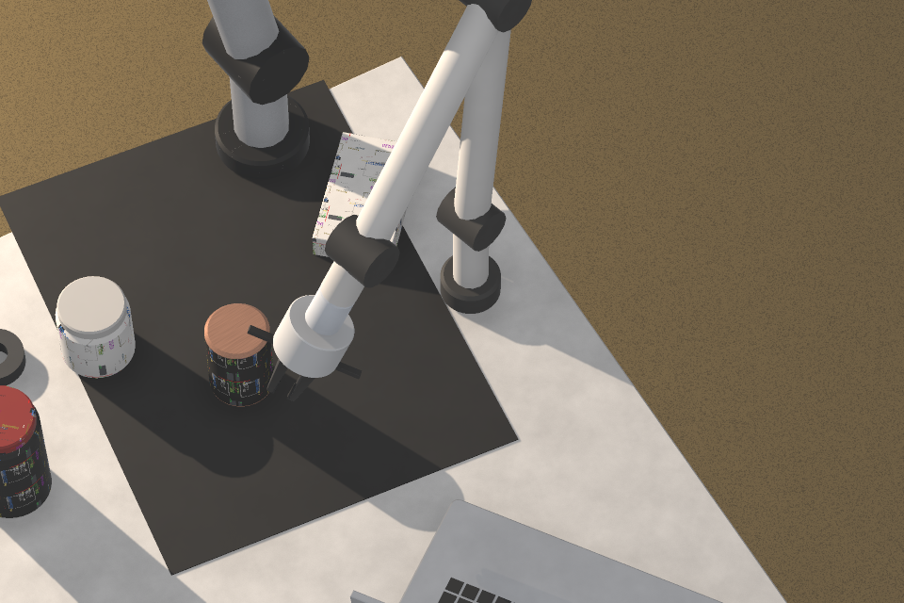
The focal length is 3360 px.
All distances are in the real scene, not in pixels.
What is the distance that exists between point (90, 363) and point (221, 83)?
123.3 cm

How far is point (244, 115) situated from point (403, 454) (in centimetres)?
45.9

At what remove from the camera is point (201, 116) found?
195.51 inches

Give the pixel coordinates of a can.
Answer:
(237, 355)

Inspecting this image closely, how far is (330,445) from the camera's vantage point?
12.526 feet

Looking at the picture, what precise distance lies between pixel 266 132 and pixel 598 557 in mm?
665

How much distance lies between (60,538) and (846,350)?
141.3 cm

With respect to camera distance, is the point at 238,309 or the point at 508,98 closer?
the point at 238,309

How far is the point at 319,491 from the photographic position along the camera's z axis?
149.00 inches

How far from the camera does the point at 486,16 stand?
349.3 cm

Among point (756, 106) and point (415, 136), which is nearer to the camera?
point (415, 136)

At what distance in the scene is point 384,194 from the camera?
3.516 meters

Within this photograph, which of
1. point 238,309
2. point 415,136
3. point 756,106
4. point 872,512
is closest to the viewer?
point 415,136

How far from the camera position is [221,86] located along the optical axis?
499.6cm

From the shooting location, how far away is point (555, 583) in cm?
370.8

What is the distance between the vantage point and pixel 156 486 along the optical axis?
378.8cm

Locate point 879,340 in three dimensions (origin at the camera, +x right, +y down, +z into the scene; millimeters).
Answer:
(603, 55, 4750)

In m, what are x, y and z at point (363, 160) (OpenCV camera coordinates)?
(-0.104, -0.167, 3.992)
